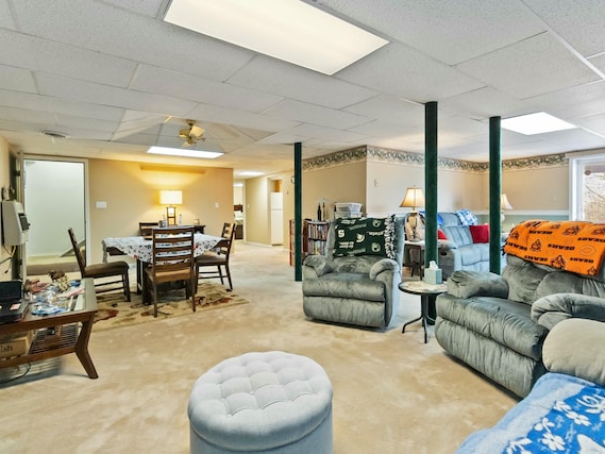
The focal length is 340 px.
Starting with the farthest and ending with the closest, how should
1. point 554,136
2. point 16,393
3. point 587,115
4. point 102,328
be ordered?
point 554,136 > point 587,115 > point 102,328 > point 16,393

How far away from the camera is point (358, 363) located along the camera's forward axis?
2398mm

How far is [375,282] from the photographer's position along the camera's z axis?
3.03 metres

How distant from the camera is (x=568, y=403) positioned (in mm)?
1053

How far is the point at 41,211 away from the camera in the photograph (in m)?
7.88

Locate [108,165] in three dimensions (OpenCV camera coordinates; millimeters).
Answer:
(-3807, -1213, 6772)

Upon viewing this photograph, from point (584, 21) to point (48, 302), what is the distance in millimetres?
3749

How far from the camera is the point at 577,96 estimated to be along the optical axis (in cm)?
322

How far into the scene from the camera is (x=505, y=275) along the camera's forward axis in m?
2.63

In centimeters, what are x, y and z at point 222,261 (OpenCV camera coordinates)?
(-103, 44, 442)

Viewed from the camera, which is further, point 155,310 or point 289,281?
point 289,281

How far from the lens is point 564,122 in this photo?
4268 mm

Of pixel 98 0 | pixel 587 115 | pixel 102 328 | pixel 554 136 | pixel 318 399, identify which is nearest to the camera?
pixel 318 399

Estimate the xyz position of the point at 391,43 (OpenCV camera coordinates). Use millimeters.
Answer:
(571, -1173, 2157)

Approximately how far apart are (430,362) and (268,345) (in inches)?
48.5

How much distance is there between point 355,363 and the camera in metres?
2.40

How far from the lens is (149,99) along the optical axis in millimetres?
3293

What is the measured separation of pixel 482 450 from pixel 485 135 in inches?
199

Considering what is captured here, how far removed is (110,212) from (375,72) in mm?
6114

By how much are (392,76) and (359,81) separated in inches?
10.9

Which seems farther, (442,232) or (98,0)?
(442,232)

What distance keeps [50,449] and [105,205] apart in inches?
237

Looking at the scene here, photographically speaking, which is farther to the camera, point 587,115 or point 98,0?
point 587,115
